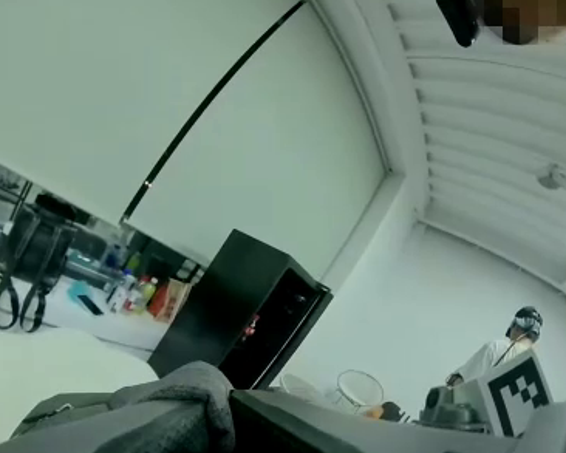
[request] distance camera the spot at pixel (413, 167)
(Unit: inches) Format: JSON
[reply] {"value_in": 91.9}
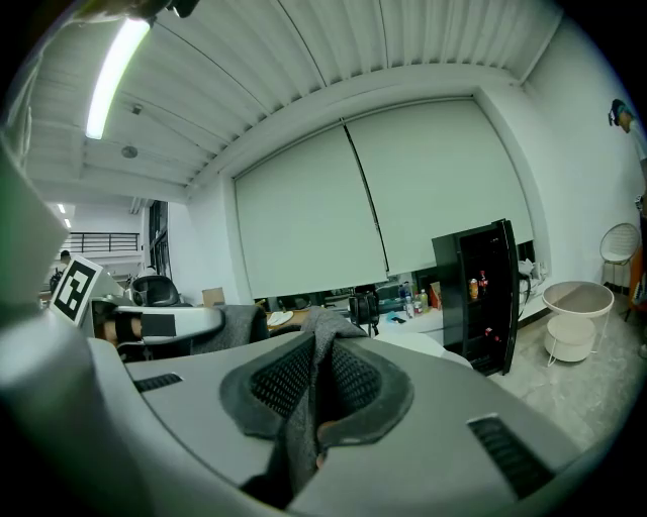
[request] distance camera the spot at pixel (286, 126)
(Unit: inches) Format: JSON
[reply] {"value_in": 54.7}
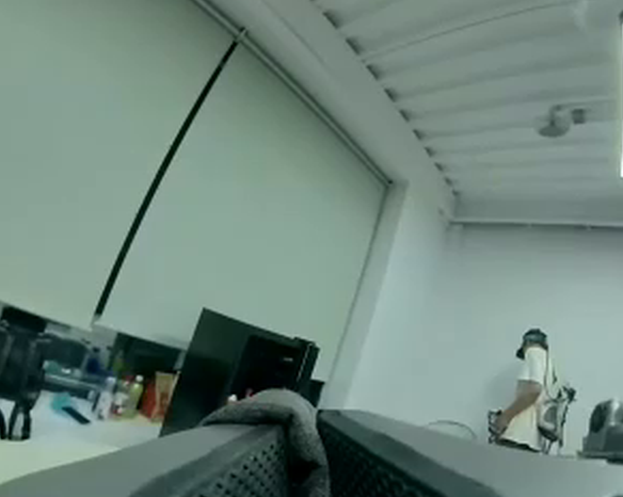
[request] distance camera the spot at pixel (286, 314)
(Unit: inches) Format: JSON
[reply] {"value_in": 79.6}
